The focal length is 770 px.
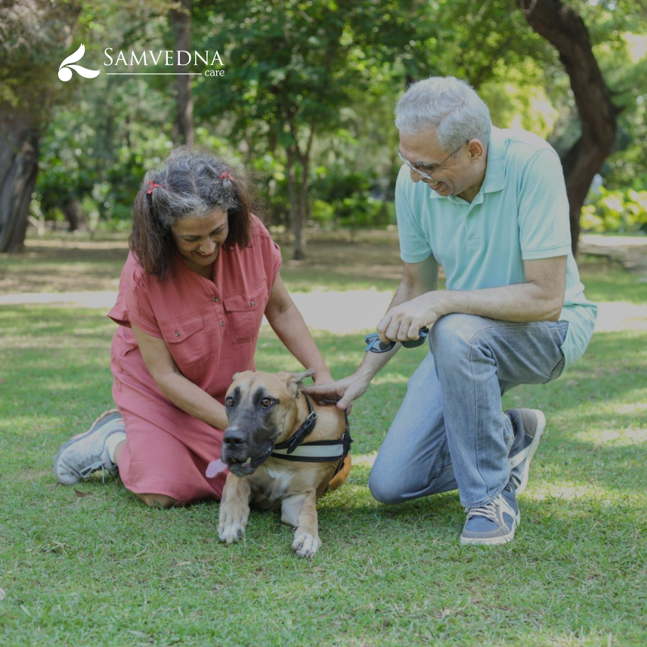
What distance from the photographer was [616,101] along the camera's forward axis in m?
16.7

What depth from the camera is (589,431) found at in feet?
16.1

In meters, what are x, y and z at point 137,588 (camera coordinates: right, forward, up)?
(-0.68, 2.84, -0.97)

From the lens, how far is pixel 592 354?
291 inches

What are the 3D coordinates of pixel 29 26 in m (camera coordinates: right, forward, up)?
(-3.70, 9.75, 3.74)

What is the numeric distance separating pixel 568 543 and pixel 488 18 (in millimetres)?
16836

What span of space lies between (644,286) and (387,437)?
1018 cm

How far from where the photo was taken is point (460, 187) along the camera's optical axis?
3.28 metres

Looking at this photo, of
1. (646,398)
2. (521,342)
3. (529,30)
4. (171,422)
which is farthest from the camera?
(529,30)

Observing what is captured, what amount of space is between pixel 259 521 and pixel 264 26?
11.6 meters

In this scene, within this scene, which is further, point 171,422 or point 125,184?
point 125,184

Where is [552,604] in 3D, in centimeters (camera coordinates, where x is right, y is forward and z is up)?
(79, 267, -97)

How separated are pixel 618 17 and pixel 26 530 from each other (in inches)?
732

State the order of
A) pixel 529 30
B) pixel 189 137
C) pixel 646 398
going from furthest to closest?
pixel 529 30 > pixel 189 137 > pixel 646 398

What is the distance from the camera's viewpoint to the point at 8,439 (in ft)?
15.6

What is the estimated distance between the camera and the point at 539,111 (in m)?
27.0

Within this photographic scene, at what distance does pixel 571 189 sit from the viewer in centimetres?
1494

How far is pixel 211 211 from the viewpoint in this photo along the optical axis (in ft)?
10.9

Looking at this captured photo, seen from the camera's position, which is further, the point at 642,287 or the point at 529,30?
the point at 529,30

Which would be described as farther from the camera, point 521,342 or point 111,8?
point 111,8

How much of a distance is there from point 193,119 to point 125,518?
12739 millimetres

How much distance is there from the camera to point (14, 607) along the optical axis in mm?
2670

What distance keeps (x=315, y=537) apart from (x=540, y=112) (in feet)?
86.6
